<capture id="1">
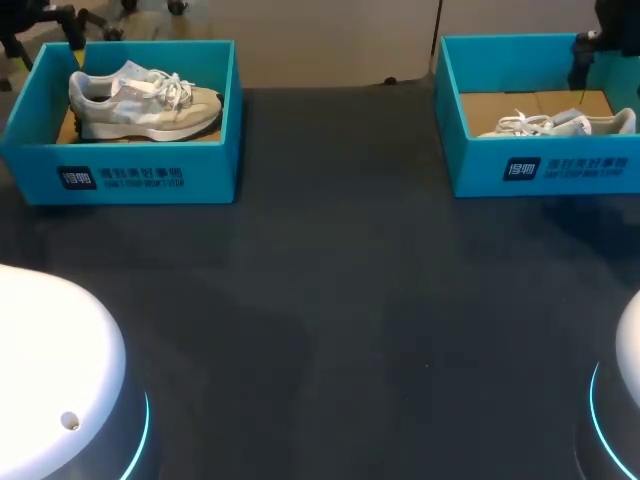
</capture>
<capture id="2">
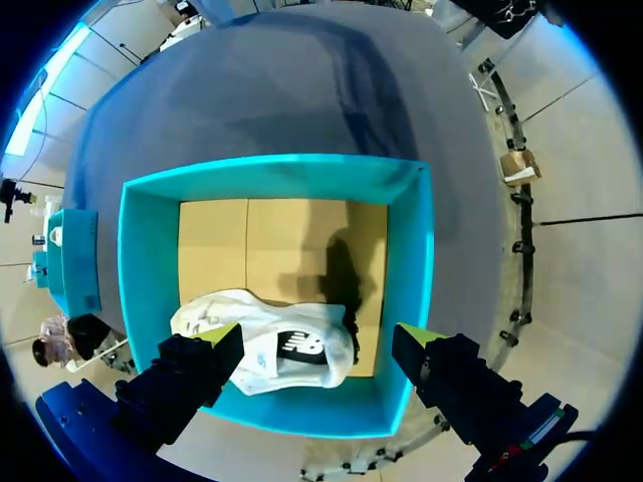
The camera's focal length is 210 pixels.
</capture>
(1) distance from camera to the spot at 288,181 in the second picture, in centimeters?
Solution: 22.8 centimeters
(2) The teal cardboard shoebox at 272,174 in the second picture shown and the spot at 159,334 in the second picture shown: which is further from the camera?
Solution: the spot at 159,334 in the second picture shown
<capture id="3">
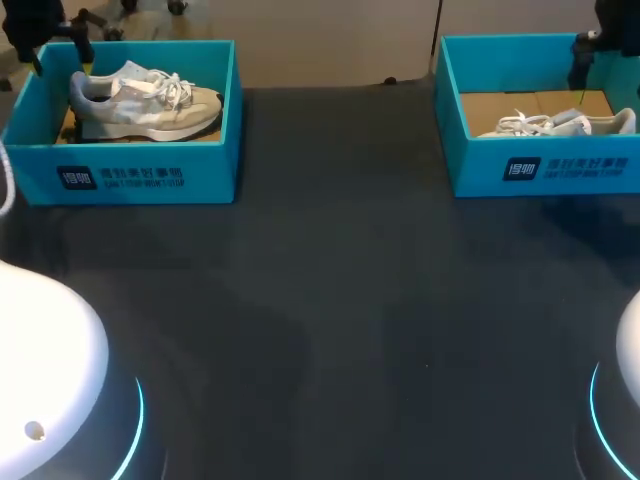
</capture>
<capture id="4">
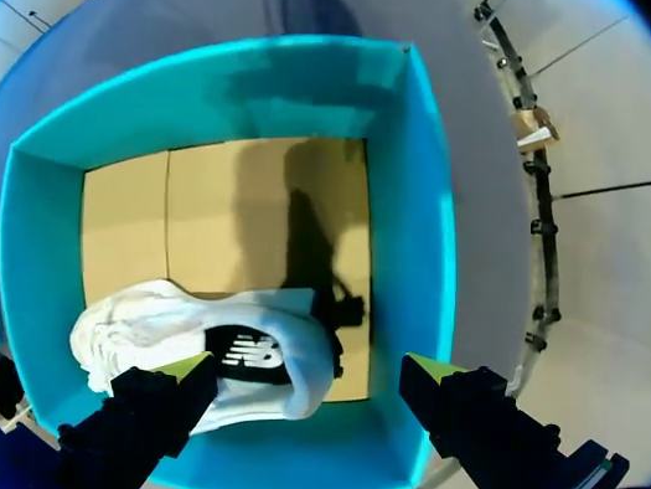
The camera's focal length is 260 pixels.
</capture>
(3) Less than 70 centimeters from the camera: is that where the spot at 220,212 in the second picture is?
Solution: yes
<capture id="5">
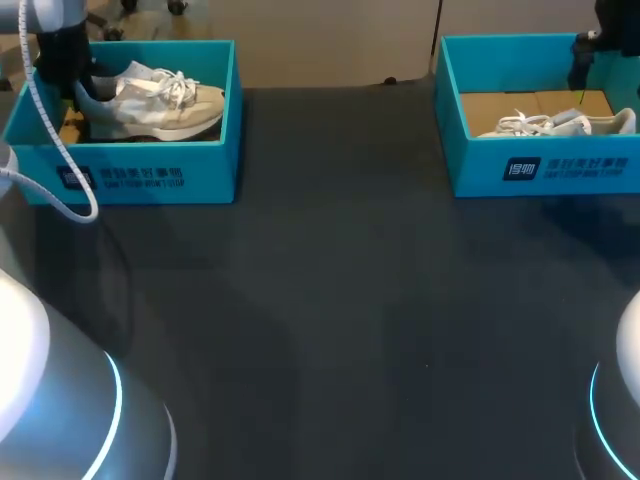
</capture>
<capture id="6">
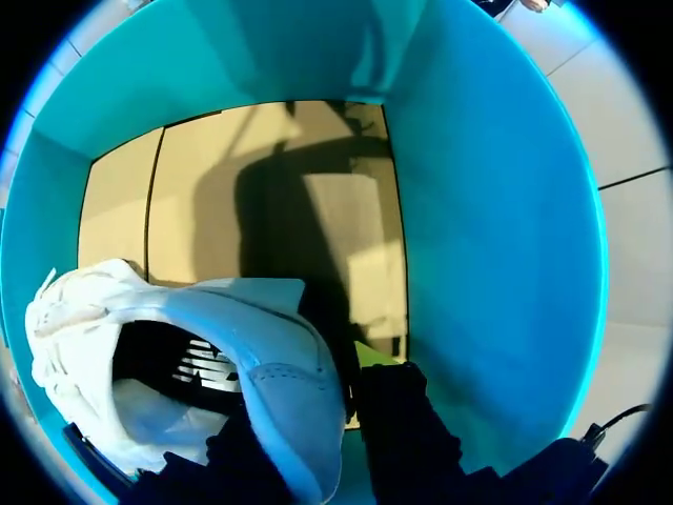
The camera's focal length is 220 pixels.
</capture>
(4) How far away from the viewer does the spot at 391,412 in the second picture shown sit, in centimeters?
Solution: 18.1 centimeters
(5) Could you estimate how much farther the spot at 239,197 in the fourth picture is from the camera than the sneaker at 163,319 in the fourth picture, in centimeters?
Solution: 9.2 centimeters
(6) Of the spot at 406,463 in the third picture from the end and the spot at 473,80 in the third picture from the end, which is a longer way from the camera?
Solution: the spot at 473,80 in the third picture from the end
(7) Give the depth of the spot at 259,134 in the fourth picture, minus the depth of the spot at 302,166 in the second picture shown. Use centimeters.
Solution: 5.7 centimeters
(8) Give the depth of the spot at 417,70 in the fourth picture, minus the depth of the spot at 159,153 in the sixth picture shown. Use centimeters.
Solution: -2.1 centimeters
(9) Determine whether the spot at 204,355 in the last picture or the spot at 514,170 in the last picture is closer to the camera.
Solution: the spot at 514,170 in the last picture
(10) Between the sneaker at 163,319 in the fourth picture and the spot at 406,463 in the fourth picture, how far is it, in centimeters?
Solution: 20.6 centimeters
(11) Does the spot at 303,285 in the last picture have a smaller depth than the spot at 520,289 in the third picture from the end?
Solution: yes
